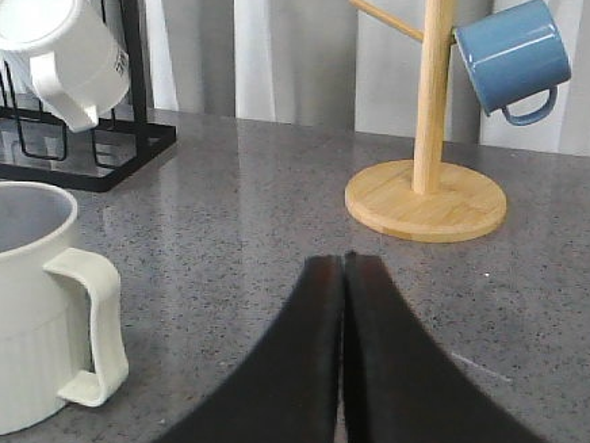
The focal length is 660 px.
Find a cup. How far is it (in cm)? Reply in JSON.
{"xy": [3, 327], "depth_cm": 29.8}
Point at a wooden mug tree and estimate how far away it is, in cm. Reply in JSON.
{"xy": [424, 199], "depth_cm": 54.1}
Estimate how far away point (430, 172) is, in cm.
54.4
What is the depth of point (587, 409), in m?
0.344
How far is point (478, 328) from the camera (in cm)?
40.5
